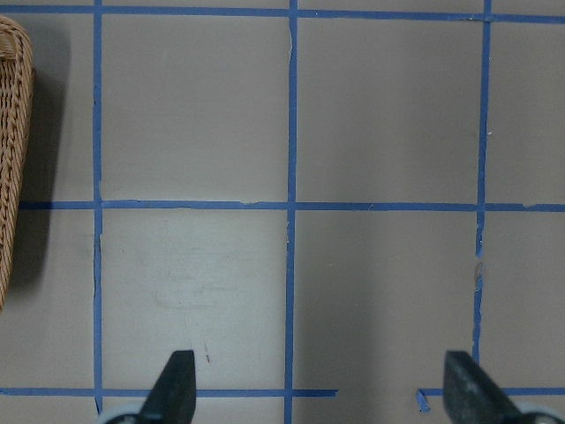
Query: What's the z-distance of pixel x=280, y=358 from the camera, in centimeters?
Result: 51.8 cm.
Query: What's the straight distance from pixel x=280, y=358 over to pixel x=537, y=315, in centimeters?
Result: 33.5 cm.
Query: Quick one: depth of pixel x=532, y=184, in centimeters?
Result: 52.0 cm.
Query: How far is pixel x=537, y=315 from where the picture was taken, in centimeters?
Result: 52.6 cm.
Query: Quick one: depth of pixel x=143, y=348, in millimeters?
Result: 513 mm.
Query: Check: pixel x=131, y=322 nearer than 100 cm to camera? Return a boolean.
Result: True
